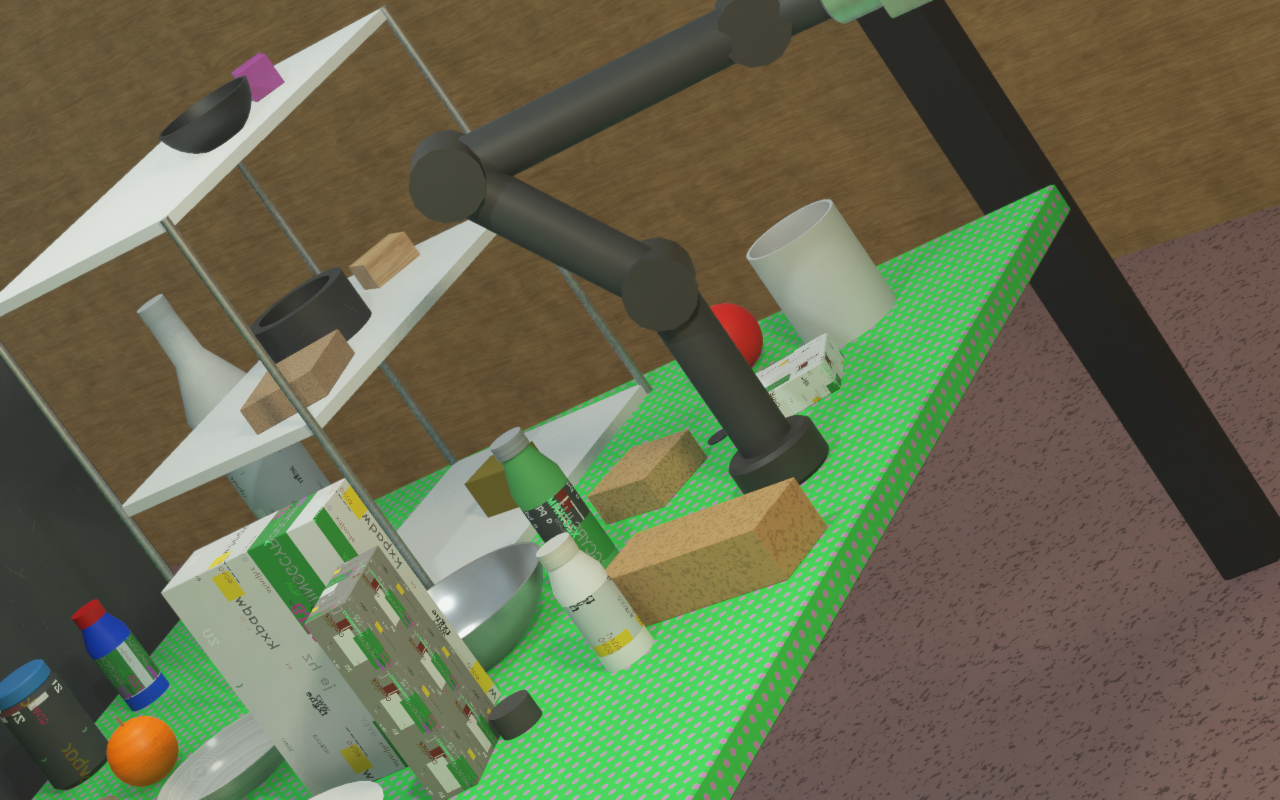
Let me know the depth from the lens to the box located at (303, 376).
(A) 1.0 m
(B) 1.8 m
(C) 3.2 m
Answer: C
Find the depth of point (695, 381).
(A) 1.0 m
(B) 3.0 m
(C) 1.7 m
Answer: B
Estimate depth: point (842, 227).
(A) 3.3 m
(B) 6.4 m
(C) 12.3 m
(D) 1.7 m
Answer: A
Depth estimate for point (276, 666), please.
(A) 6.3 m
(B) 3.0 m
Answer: B
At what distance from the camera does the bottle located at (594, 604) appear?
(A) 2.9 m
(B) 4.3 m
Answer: A
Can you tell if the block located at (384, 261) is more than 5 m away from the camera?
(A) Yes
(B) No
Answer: B
